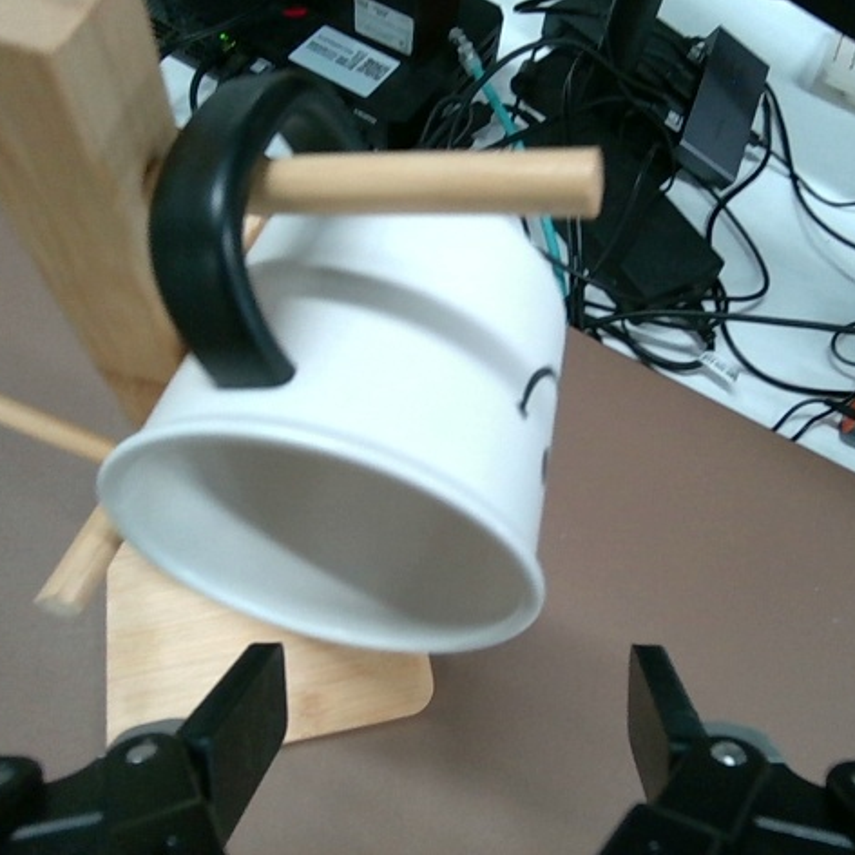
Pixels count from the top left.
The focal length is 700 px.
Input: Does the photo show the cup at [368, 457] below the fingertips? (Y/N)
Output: N
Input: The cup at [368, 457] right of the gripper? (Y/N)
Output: N
